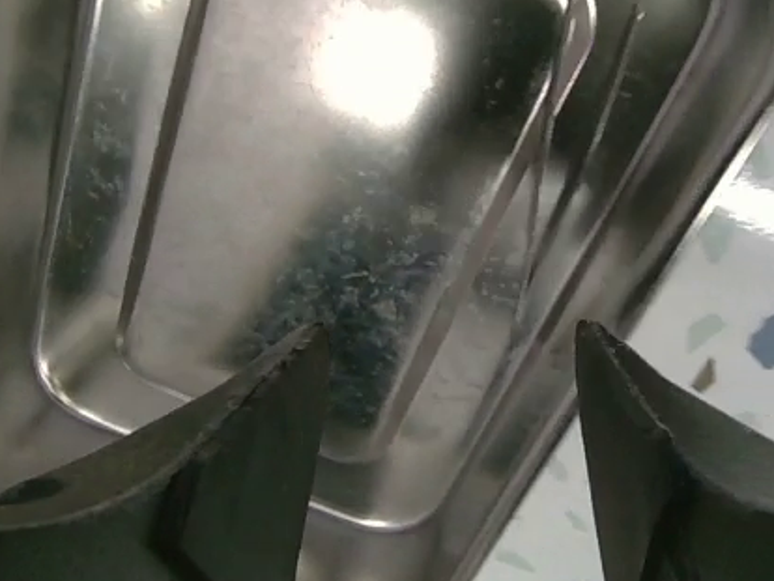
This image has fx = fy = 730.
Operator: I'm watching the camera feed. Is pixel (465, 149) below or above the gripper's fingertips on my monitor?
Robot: Above
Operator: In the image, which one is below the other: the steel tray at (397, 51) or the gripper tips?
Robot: The gripper tips
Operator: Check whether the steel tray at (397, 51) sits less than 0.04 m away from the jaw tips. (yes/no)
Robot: No
